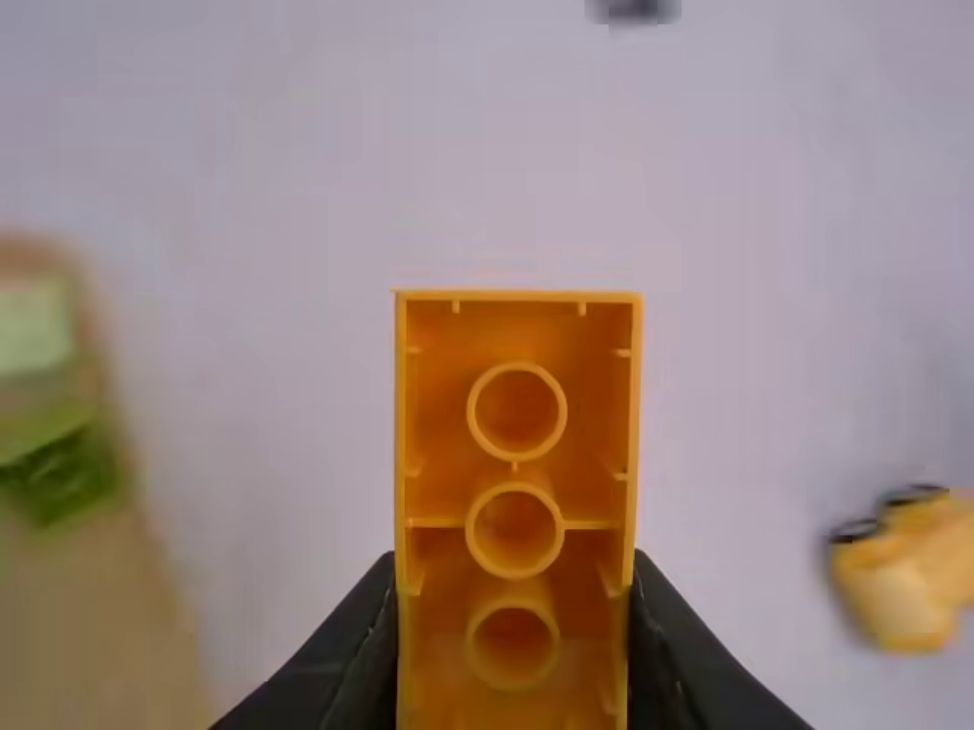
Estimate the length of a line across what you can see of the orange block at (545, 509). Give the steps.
True size ~ 3.4 cm
Edges: (394, 509), (635, 509)
Apparent size = 635 - 394 = 241 px
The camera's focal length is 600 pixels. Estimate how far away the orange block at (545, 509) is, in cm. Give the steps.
Depth = focal length * true size / apparent size = 600 * 3.4 / 241 = 8.5 cm
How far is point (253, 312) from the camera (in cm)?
26.0
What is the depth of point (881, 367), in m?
0.38
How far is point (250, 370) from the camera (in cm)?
25.2
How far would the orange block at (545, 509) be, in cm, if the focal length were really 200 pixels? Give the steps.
Depth = focal length * true size / apparent size = 200 * 3.4 / 241 = 2.8 cm
